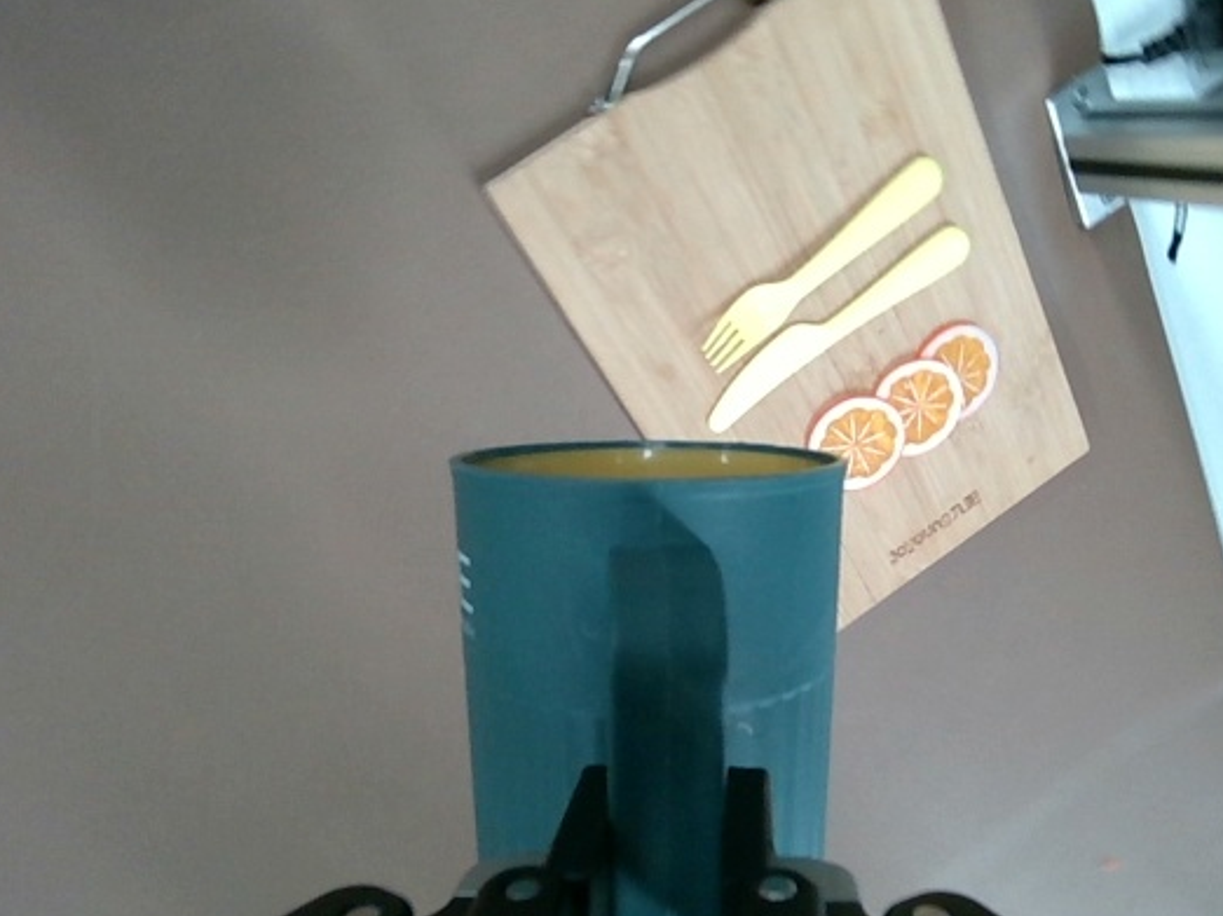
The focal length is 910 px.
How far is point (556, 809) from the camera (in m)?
0.156
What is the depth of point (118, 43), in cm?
35.4
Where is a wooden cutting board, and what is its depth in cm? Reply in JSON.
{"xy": [692, 193], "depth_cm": 44.1}
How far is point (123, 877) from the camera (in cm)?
48.2
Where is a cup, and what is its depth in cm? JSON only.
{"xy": [652, 579], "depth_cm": 13.4}
